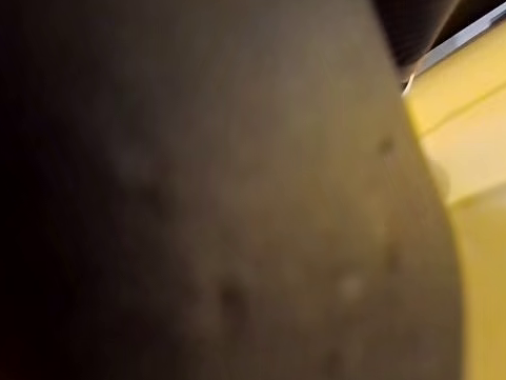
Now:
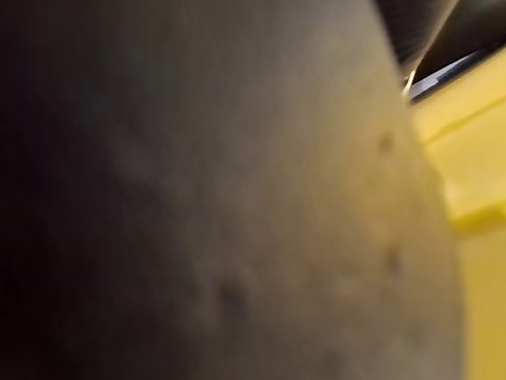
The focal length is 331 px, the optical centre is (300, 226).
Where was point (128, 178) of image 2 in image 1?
on the gripper
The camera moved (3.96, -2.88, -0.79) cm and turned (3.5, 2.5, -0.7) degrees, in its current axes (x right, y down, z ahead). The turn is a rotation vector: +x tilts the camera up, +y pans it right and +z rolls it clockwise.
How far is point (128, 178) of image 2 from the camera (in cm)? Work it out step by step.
Same point in image 1: it moves with the camera, so can't triangulate
Depth by eye ≈ 4.4 cm
